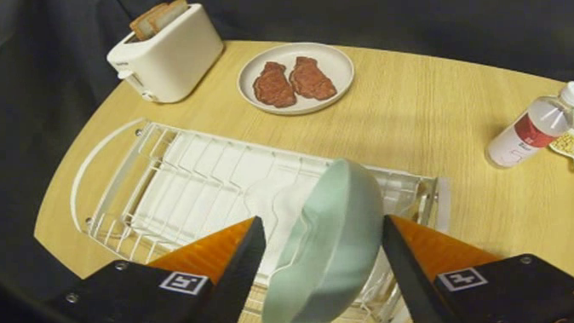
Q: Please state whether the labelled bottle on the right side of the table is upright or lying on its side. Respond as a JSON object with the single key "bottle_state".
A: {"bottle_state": "upright"}
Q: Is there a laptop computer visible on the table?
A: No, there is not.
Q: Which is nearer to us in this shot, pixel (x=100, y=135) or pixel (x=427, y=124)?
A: Closer: pixel (x=427, y=124)
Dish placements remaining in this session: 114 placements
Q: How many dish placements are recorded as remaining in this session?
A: 114 placements
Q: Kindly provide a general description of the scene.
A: A gripper with black and orange fingers is positioned over a white wire dish rack on a light wooden table, with a pale green bowl between its fingers. Beyond the rack are a white toaster containing bread and a plate bearing two brown pieces of what appears to be meat. A bottle with a red and white label stands toward the right, and the background is dark.
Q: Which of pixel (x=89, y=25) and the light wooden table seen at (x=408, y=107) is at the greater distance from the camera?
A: Pixel (x=89, y=25) is farther.
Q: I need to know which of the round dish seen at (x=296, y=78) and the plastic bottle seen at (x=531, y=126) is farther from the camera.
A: Farther: the round dish
